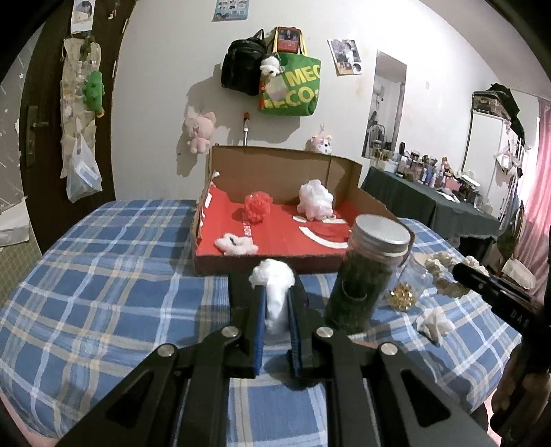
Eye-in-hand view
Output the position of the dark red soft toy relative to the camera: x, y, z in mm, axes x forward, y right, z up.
(401, -36, 67)
